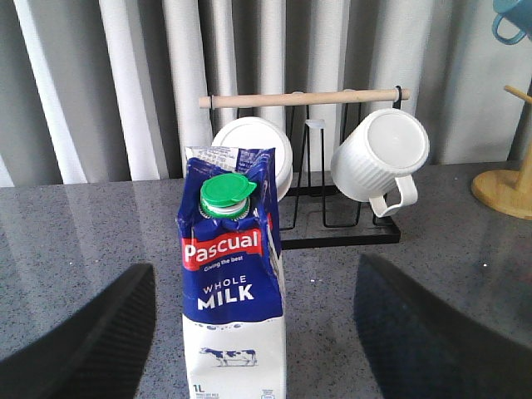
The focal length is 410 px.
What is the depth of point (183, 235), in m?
0.24
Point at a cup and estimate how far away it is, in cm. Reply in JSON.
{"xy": [377, 160], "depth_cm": 41.3}
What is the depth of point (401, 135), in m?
0.43
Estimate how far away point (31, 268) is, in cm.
47.7
